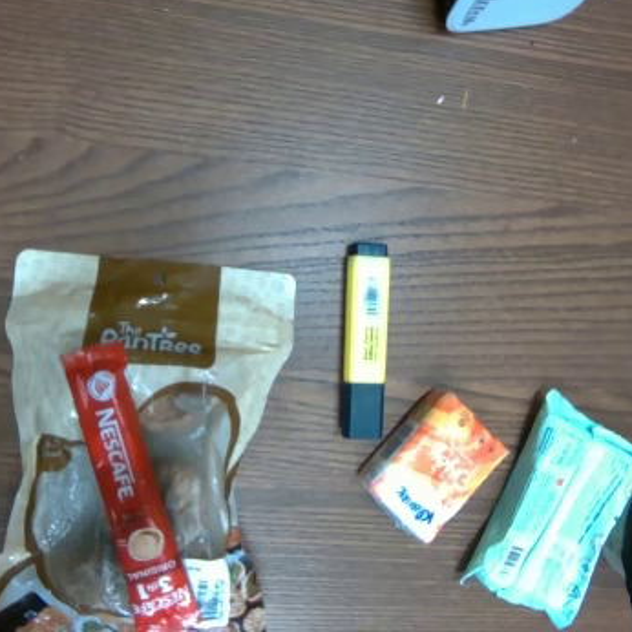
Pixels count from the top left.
- To grab the brown snack bag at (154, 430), do I steer left or right?
- Left, judging by the image.
- Approach-axis distance from fingertips to the yellow pen, please. (in millimetres) A rough figure will do.
- About 235 mm, forward only.
- To get my fingers lined up with the yellow pen, which way and how far do I move sideways, in millimetres? A rough figure will do.
- My estimate is 39 mm to the right.
- How far to the side of the end effector does the teal tissue pack lie, in millimetres? A rough figure will do.
- About 157 mm to the right, I think.
- My fingers vs the red Nescafe stick: how far apart, left to right, in millimetres? A rough figure will do.
- Roughly 89 mm to the left.
- How distant is the orange packet from the gripper fingertips, in millimetres? A rough figure will do.
- Approximately 269 mm.
